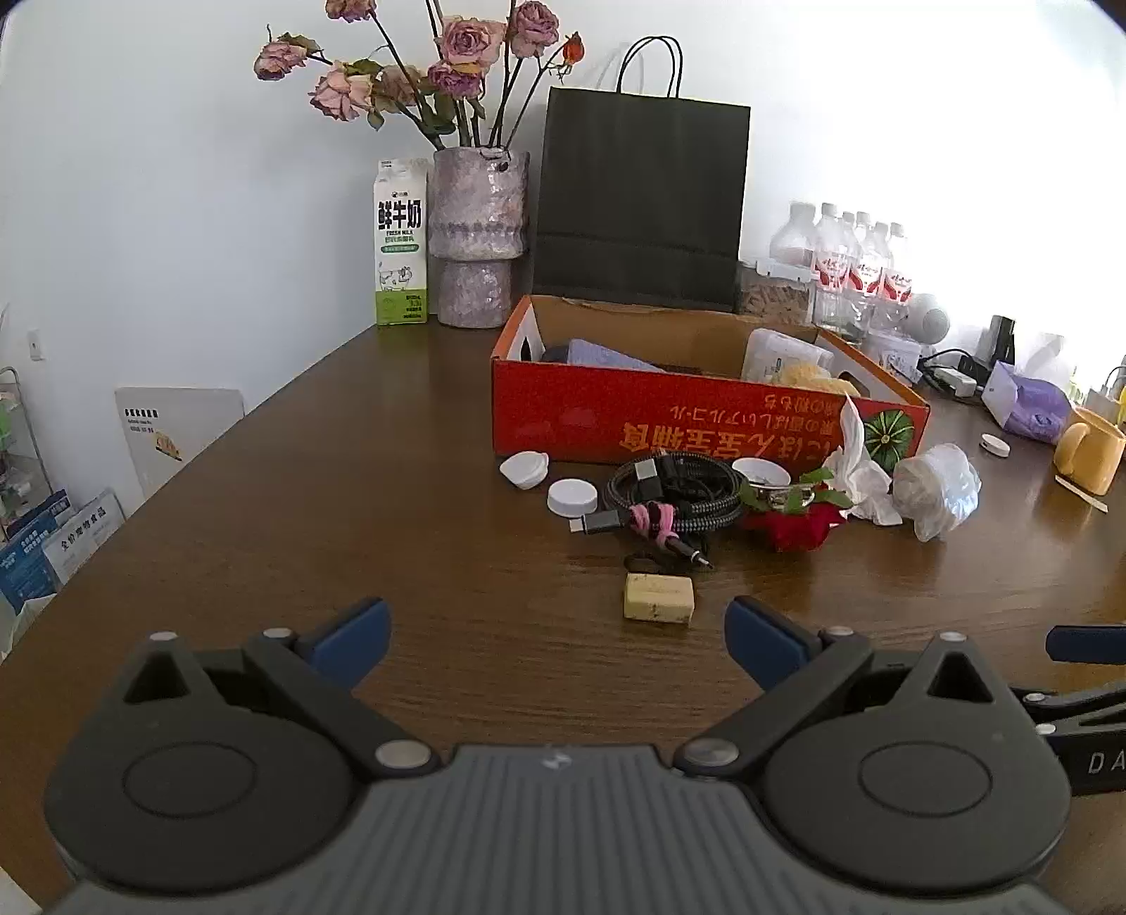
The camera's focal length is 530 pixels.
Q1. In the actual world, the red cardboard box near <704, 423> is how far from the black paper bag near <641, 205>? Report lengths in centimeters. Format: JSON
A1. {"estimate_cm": 38.1}

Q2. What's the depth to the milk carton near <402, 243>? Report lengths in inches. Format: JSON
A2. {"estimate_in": 25.0}

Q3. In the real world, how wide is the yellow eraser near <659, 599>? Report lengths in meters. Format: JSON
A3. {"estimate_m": 0.023}

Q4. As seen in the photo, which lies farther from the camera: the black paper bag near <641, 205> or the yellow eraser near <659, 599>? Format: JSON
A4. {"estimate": "black paper bag"}

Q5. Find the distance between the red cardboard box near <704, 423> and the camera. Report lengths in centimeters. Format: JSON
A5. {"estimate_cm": 34.0}

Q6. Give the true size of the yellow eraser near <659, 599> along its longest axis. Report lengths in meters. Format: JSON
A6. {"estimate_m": 0.034}

